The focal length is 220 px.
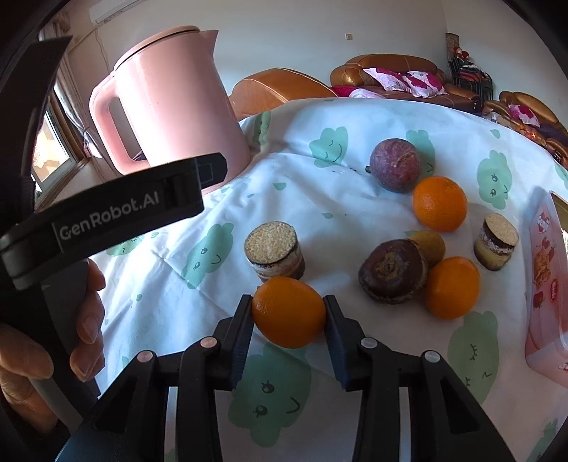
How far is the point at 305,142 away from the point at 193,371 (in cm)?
25.0

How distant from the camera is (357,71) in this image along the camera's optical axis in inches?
65.47

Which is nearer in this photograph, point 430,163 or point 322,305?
point 322,305

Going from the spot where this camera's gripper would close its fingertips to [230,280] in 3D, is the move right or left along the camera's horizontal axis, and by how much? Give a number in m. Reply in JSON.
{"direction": "left", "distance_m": 0.042}

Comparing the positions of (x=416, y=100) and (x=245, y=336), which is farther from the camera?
(x=416, y=100)

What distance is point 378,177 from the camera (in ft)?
0.562

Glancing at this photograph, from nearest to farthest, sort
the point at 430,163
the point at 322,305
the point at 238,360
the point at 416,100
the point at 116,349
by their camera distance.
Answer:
the point at 238,360, the point at 322,305, the point at 116,349, the point at 430,163, the point at 416,100

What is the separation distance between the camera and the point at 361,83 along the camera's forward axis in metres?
1.679

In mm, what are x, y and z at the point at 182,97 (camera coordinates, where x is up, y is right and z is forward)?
(159, -113, 176)

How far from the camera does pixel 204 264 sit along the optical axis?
0.170m

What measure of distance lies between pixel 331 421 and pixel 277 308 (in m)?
0.068

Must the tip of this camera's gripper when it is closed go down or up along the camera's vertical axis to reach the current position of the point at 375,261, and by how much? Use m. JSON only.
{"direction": "up", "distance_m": 0.027}

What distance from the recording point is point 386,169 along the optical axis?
6.23 inches

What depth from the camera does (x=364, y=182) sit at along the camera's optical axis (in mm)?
195

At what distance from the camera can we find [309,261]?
152 millimetres

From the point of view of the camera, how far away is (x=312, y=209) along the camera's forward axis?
181 millimetres

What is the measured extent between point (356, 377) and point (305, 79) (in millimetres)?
1238

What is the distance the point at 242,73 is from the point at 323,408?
2361 millimetres

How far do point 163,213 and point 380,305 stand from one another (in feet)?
0.400

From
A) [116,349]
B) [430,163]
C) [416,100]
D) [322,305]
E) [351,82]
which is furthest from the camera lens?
[351,82]

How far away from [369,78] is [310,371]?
2481mm

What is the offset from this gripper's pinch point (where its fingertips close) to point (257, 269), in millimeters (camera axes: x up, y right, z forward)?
(22, -18, 1)

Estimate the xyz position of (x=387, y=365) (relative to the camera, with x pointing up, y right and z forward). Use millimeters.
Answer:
(-41, 35, 61)

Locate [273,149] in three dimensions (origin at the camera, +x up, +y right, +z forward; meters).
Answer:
(0.127, -0.018, 0.273)

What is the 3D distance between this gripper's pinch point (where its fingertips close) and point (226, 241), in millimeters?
83

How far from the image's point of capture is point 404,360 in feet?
0.220

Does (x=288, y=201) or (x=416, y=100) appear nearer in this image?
(x=288, y=201)
